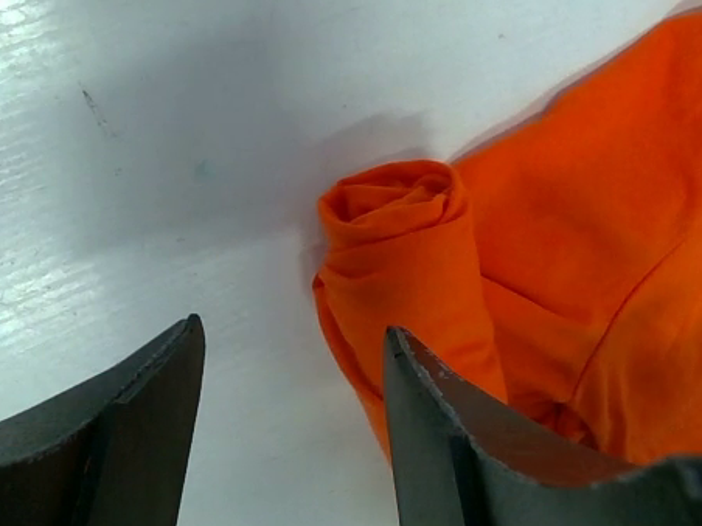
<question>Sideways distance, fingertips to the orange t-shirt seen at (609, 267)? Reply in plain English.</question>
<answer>Should be 11.4 cm right.</answer>
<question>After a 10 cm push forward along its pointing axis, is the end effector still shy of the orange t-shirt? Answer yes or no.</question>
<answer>no</answer>
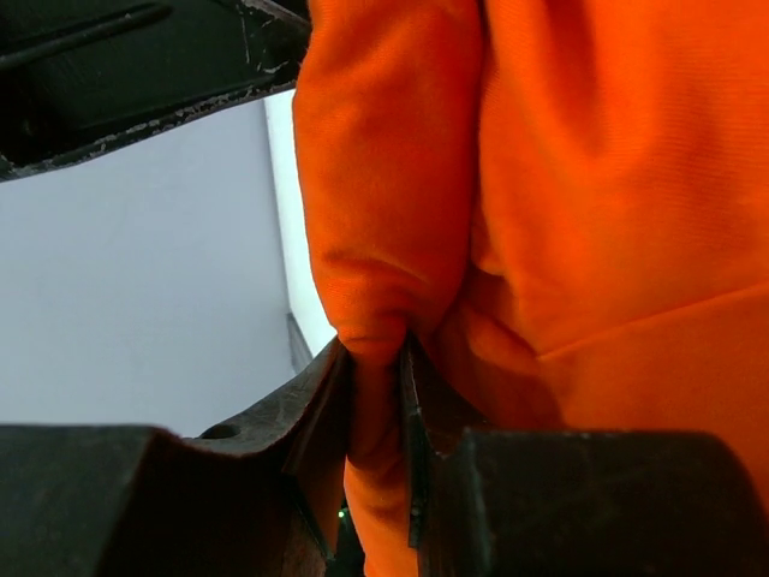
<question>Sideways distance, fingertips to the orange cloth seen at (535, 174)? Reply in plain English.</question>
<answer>Should be 3.6 cm right.</answer>
